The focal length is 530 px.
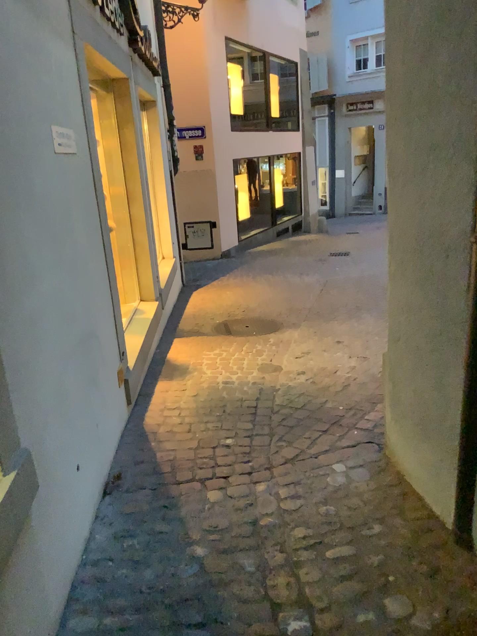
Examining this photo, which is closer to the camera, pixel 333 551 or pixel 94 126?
pixel 333 551

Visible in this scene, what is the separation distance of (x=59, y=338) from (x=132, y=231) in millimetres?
2749

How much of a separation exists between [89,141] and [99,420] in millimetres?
1462

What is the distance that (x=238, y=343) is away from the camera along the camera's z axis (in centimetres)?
468

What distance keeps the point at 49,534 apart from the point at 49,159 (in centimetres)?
135

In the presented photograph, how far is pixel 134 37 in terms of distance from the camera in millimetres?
4680

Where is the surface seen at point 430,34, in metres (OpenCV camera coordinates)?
(0.64, -0.92, 1.75)

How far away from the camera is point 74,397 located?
2.12m

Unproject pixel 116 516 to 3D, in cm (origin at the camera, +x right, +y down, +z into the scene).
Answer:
(-51, 88, 224)

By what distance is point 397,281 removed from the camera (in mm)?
2248

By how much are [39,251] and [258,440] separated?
164 centimetres

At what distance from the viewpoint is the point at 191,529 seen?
7.07 feet

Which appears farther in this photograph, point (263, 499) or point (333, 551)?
point (263, 499)

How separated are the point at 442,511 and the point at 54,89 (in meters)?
2.30

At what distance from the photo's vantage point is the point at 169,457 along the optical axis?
9.08 feet

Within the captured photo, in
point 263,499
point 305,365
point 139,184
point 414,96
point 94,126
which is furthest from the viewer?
point 139,184

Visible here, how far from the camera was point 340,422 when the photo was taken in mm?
2980

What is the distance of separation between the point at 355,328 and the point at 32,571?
3680 millimetres

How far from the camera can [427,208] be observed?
188cm

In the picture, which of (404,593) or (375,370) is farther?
(375,370)

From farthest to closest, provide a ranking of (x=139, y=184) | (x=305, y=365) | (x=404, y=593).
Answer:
(x=139, y=184), (x=305, y=365), (x=404, y=593)

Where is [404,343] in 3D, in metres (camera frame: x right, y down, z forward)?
(0.71, 0.14, 2.24)

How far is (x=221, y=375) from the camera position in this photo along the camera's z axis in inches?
155
